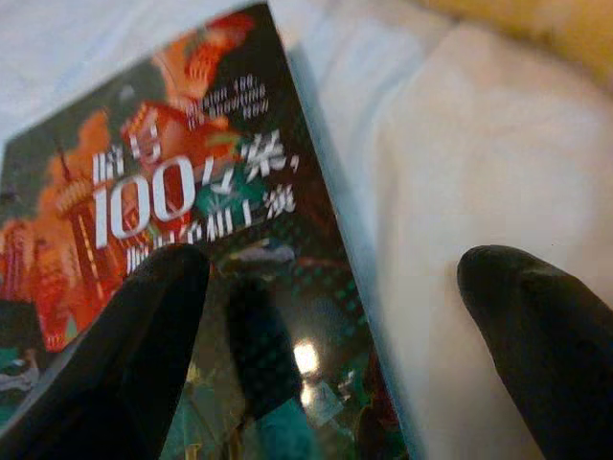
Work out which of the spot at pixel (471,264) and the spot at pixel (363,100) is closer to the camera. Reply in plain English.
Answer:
The nearer one is the spot at pixel (471,264).
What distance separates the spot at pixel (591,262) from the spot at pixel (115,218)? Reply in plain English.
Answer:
About 142 mm, straight-line.
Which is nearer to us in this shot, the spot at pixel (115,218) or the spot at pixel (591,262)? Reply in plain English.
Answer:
The spot at pixel (591,262) is closer.
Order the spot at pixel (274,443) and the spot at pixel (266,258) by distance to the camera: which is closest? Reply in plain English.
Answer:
The spot at pixel (274,443), I think.
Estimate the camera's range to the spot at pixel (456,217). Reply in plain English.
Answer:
The spot at pixel (456,217) sits about 111 mm away.
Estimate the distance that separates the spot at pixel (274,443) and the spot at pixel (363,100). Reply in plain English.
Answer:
Roughly 113 mm in a straight line.
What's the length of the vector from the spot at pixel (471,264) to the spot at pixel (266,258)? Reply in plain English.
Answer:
Straight line: 55 mm.
